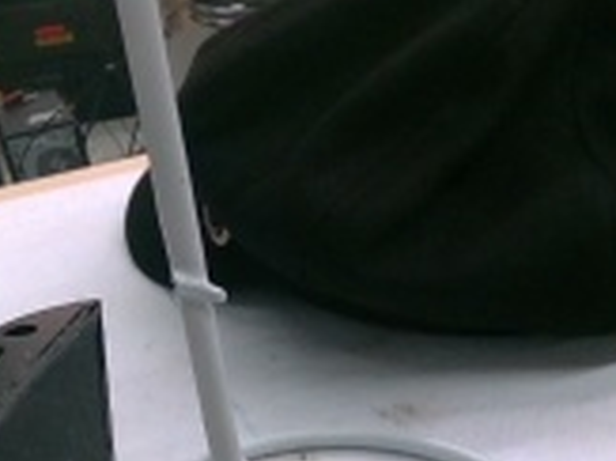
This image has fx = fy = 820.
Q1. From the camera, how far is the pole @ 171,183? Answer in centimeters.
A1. 12.9 cm from the camera.

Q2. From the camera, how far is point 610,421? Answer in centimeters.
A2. It's roughly 23.0 cm from the lens.

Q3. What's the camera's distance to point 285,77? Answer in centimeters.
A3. The camera is 28.5 cm from point 285,77.

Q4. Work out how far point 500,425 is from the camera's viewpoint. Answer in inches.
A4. Point 500,425 sits about 9.2 in away.

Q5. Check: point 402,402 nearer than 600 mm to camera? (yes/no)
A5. Yes

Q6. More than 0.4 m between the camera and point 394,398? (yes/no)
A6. No

